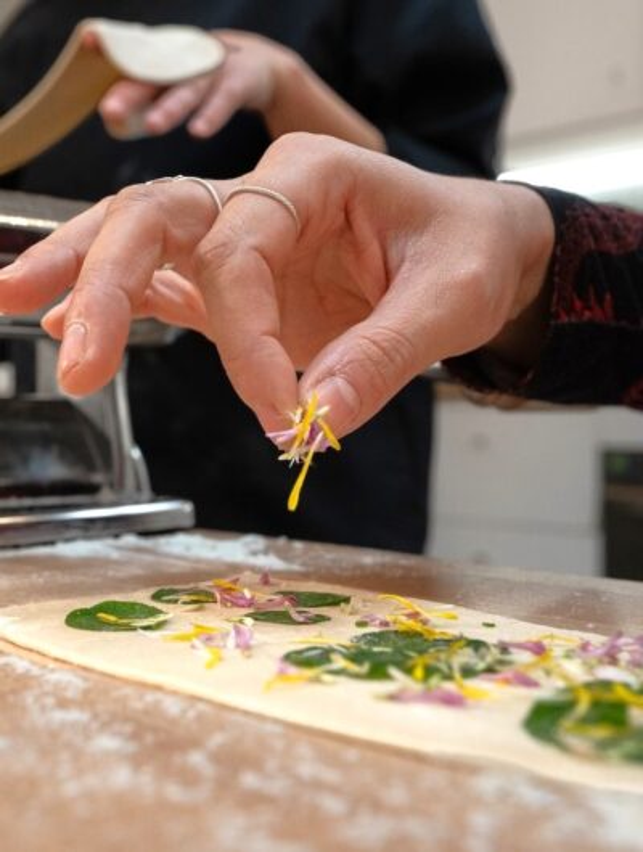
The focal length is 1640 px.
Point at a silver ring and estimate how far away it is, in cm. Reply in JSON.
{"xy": [267, 195], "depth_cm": 43.3}
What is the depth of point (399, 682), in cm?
34.9
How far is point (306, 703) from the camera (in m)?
0.339
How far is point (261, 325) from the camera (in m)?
0.417
